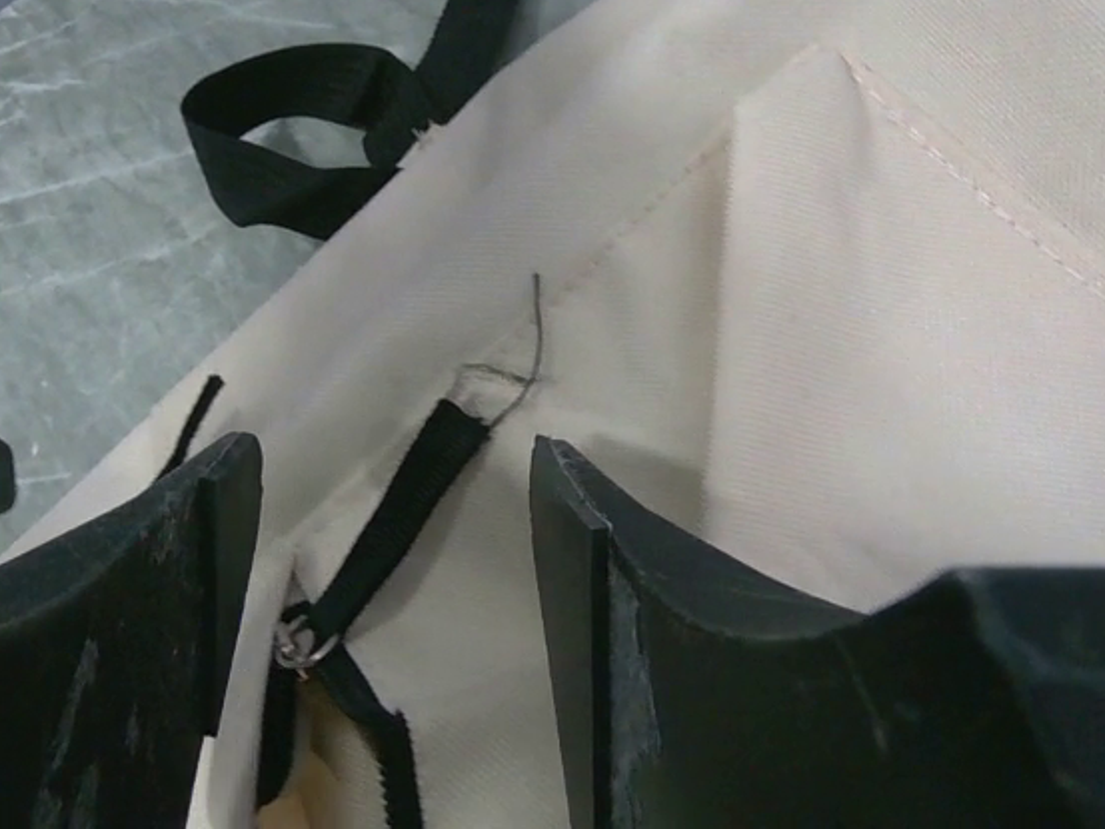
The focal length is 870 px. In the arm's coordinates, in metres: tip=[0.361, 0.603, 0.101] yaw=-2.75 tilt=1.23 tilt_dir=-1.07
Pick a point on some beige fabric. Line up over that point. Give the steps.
Beige fabric: at (864, 168)
Spot straight below the gripper: (420, 468)
Gap right in the image ≈ 0.082 m
Gap up in the image ≈ 0.046 m
Image right, in the arm's axes = (cos(yaw), sin(yaw)) = (cos(-2.75), sin(-2.75)) = (-0.924, -0.382)
Image up, in the arm's axes = (-sin(yaw), cos(yaw)) = (0.382, -0.924)
Move = gap right * image right + gap up * image up = 0.082 * (-0.924, -0.382) + 0.046 * (0.382, -0.924) = (-0.058, -0.074) m
Target = tip + move = (0.361, 0.603) + (-0.058, -0.074) = (0.303, 0.529) m
Distance to move = sqrt((-0.058)^2 + (-0.074)^2) = 0.094 m
Already lined up (within 0.02 m)? 0.094 >= 0.02, so no
